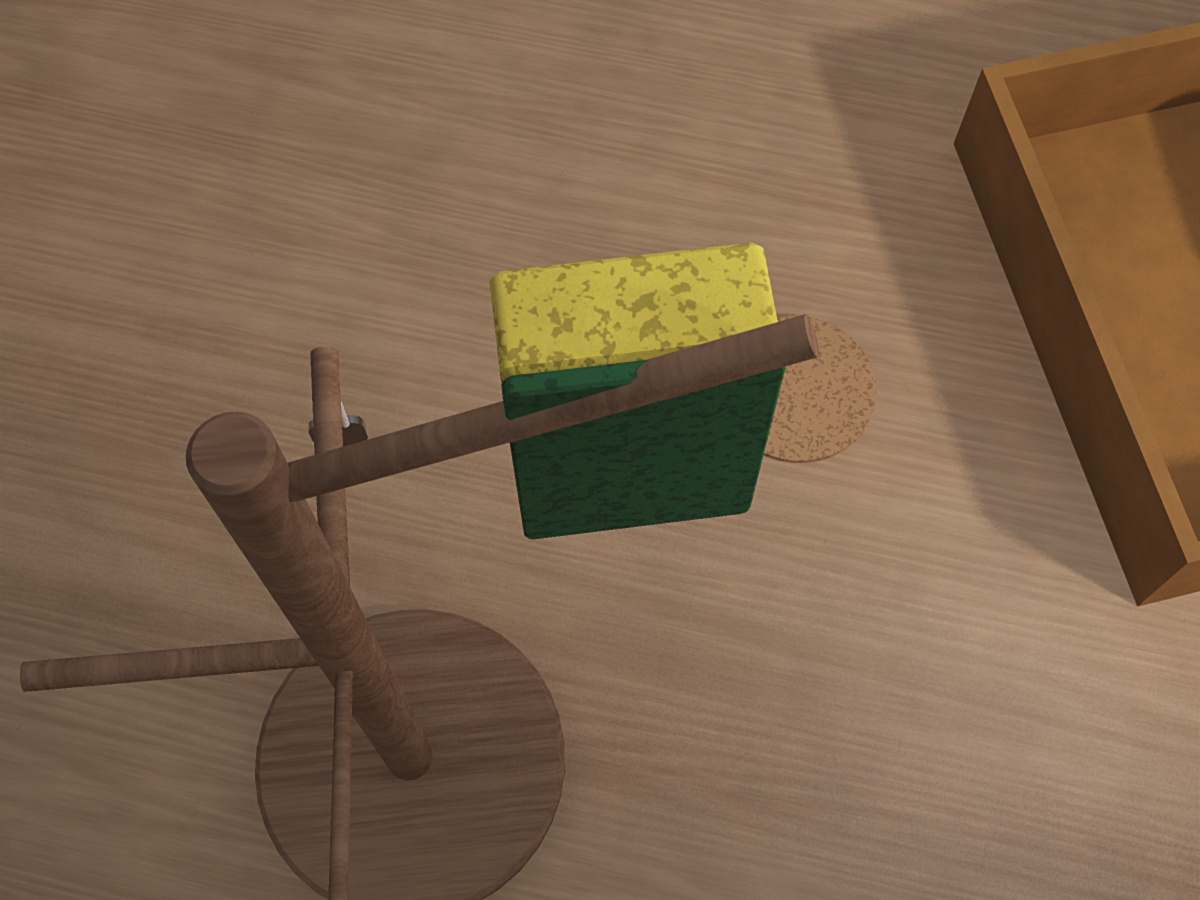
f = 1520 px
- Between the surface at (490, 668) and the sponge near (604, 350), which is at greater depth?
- The surface at (490, 668).
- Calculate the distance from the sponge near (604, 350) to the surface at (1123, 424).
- 19 inches.
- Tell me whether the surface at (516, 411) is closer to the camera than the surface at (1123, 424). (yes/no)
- Yes.
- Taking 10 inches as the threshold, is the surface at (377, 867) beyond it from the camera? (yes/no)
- Yes.
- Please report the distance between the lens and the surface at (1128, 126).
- 36 inches.
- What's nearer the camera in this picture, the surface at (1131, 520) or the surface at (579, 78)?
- The surface at (1131, 520).
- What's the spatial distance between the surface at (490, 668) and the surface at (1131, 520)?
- 13 inches.
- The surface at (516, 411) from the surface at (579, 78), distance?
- 24 inches.
